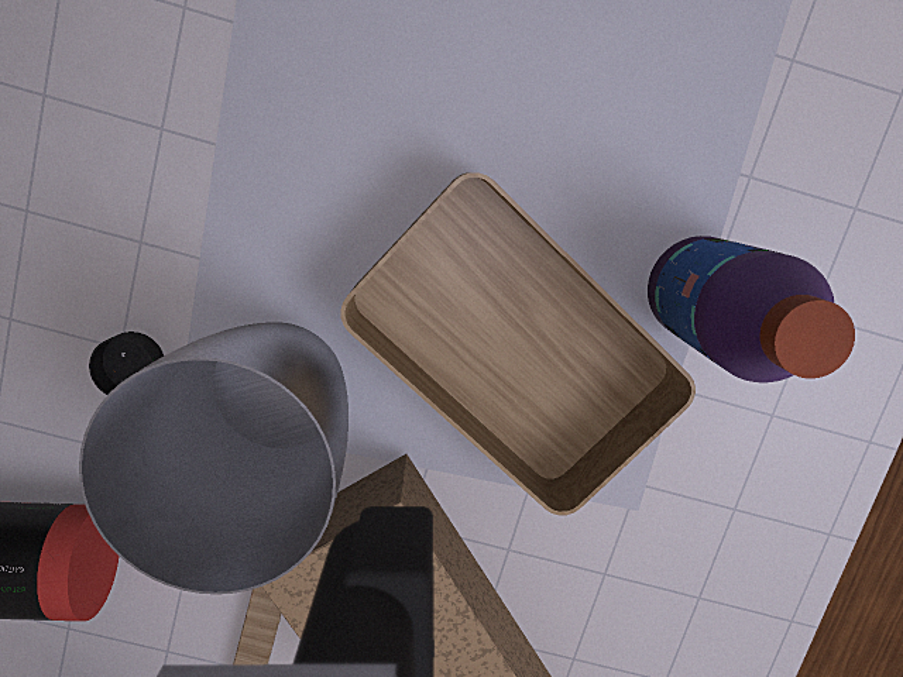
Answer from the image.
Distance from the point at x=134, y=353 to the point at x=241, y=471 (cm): 9
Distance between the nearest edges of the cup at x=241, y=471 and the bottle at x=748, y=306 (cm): 16
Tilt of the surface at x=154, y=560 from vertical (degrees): 1
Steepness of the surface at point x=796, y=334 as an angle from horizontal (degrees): 0
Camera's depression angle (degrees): 77
